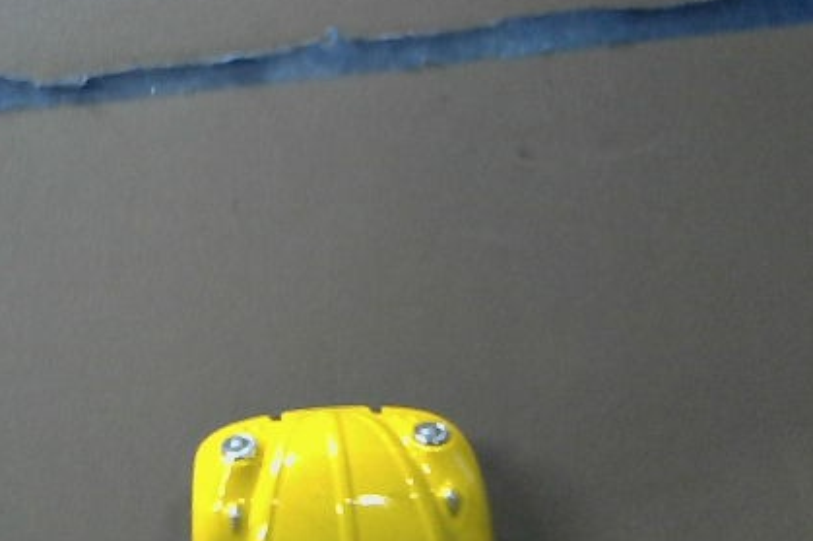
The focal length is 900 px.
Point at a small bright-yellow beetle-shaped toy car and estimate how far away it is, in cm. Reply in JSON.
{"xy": [325, 505], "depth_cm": 13.0}
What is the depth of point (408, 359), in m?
0.176
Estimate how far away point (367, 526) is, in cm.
12.8
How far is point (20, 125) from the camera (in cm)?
19.7
